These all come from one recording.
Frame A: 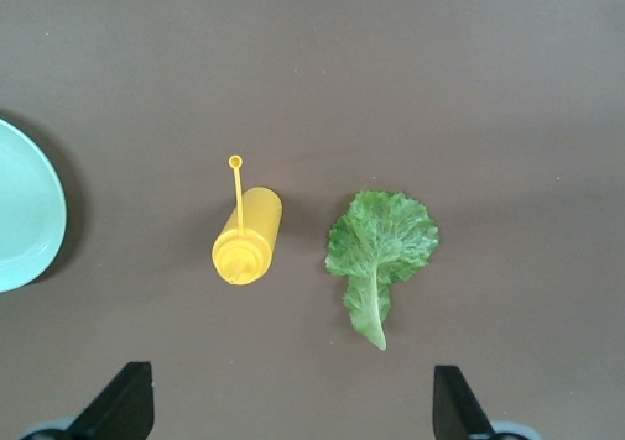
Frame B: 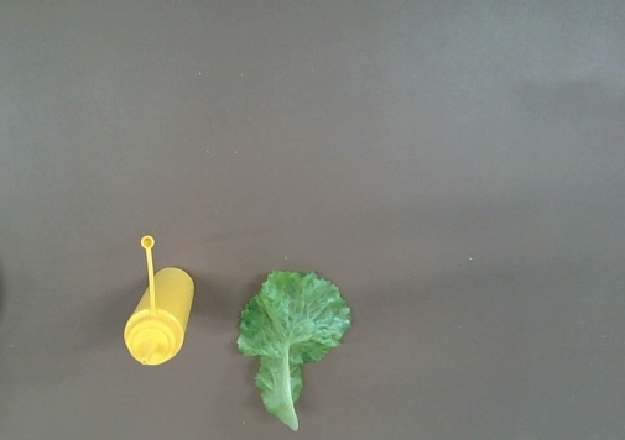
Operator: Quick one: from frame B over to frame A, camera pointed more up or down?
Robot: down
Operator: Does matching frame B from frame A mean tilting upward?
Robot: yes
